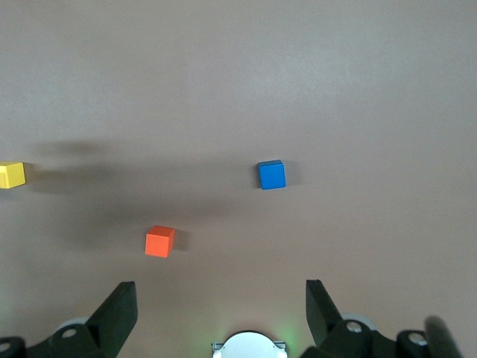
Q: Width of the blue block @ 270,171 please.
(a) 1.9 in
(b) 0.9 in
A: (a) 1.9 in
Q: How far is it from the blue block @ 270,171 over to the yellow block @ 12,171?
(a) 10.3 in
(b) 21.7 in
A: (b) 21.7 in
